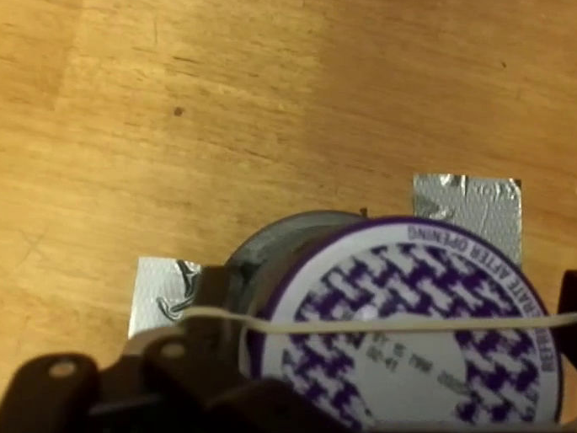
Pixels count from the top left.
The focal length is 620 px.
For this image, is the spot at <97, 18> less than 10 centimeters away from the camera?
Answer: no
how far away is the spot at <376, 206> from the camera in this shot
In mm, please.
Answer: around 269 millimeters
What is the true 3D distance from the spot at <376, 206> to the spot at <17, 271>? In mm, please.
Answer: around 154 millimeters
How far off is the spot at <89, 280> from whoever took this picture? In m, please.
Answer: around 0.258 meters
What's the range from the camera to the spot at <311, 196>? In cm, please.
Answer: around 26.8 centimeters
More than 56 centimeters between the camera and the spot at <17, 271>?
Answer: no
